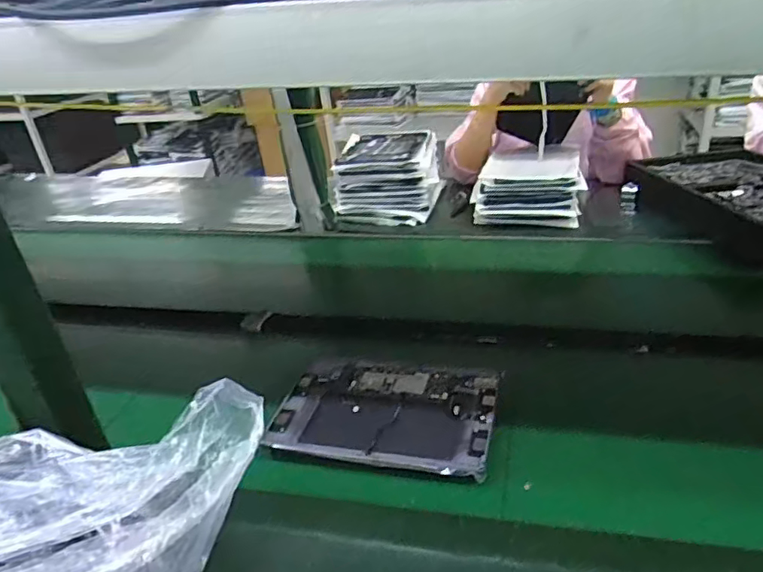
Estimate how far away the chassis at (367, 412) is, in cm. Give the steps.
Edge pixels: (283, 398), (493, 428)
Actual size ≈ 25.2 cm
Size in pixels = √((493 − 283)² + (428 − 398)²) = 212 px
Focal length ≈ 580 px
Distance = focal length × actual size ÷ size in pixels = 580 × 25.2 ÷ 212 = 68.9 cm
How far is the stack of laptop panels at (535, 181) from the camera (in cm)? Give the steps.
Edge pixels: (472, 188), (588, 188)
Actual size ≈ 23.6 cm
Size in pixels = 588 − 472 = 116 px
Distance = focal length × actual size ÷ size in pixels = 580 × 23.6 ÷ 116 = 118.0 cm
